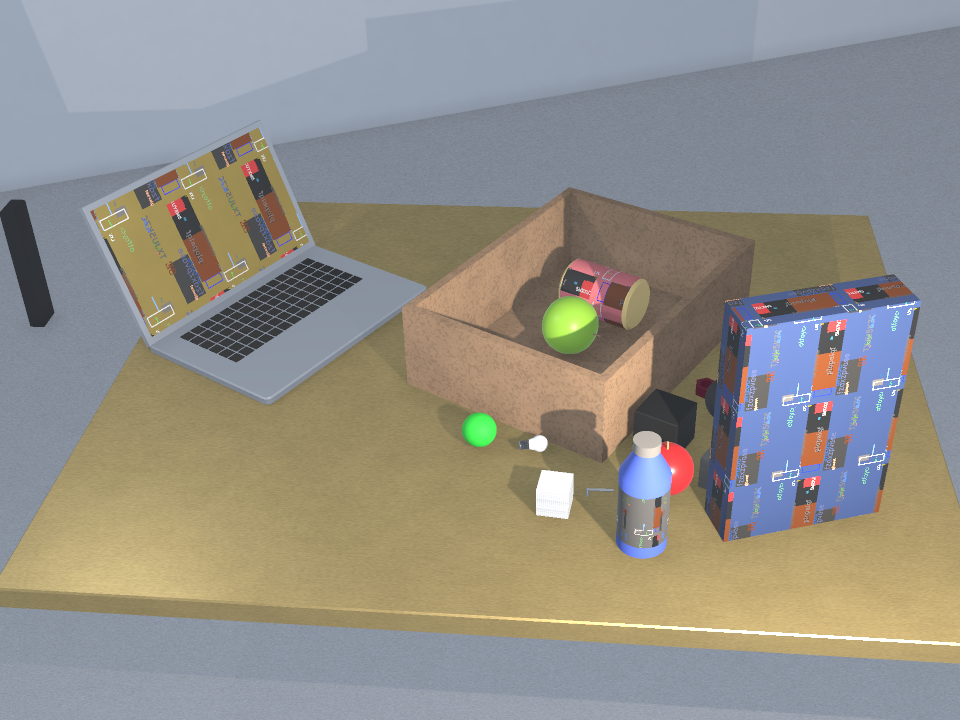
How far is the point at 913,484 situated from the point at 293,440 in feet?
2.464

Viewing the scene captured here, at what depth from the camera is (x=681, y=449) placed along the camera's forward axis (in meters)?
1.446

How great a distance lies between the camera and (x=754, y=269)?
188.3 centimetres

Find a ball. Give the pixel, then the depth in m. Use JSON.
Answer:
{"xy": [479, 429], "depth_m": 1.522}

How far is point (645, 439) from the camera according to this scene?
132.1 cm

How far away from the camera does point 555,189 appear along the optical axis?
3.523 meters

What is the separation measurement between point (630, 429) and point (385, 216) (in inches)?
26.93

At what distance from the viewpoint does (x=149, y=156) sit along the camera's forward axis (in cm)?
370.4

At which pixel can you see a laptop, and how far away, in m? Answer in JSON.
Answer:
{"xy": [236, 270], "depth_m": 1.846}

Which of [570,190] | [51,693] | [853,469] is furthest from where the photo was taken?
[51,693]

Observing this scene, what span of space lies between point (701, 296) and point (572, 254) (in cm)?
33.4

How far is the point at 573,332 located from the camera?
165.6 centimetres

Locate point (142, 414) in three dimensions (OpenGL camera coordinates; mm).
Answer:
(-438, -71, -1624)

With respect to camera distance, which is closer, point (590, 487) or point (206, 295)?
point (590, 487)

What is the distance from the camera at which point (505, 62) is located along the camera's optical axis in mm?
3944

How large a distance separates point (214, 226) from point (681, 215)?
74.4cm

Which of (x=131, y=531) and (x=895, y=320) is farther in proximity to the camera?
(x=131, y=531)

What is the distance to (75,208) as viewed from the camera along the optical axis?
3509mm

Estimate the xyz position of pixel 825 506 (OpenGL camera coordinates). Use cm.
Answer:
(38.7, -16.4, -140.4)
